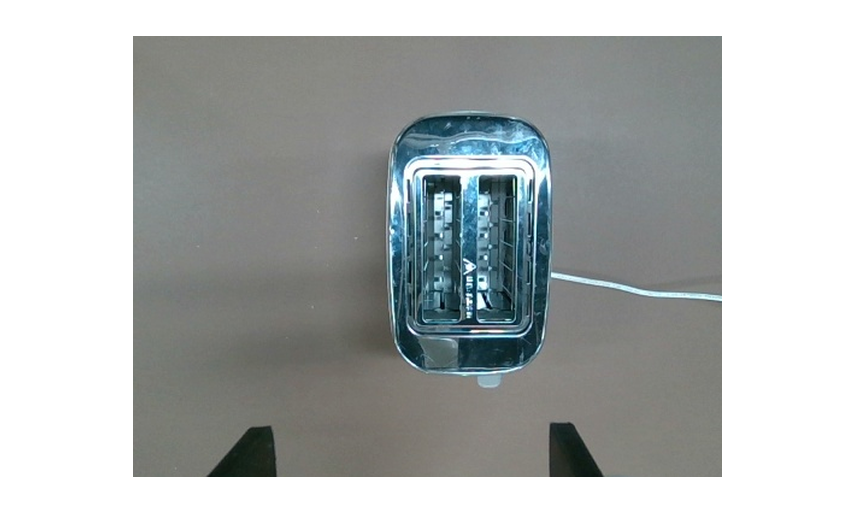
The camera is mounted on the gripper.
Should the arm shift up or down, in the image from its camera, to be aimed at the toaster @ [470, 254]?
In the wrist camera image, pointing straight at the toaster @ [470, 254] requires the gripper to move up.
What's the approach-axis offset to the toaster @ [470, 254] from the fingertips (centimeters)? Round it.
Measured along the approach axis, the fingertips are short of the toaster @ [470, 254] by 28 cm.
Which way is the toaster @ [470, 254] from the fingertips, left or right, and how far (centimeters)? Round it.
The off-center distance of the toaster @ [470, 254] from the gripper centerline is 4 cm to the right.
